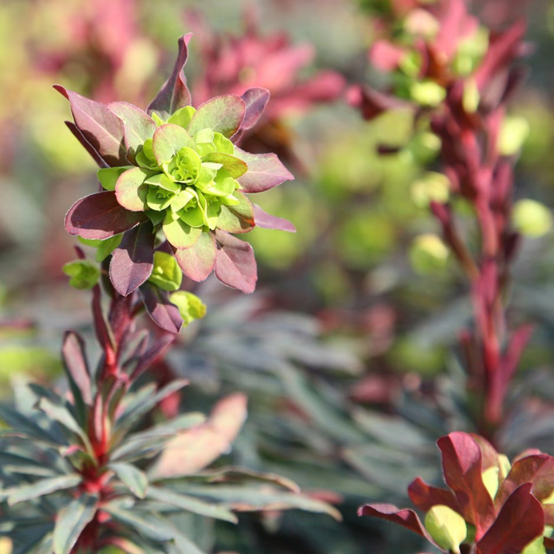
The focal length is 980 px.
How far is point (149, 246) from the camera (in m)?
0.247
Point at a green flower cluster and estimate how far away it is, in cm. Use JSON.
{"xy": [180, 179], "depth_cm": 23.9}
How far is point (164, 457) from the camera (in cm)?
30.1
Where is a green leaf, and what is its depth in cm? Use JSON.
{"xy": [192, 505], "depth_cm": 27.5}
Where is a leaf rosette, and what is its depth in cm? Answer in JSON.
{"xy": [175, 182], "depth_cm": 24.0}
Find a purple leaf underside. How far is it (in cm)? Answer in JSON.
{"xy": [174, 85], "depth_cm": 25.3}
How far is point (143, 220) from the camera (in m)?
0.248
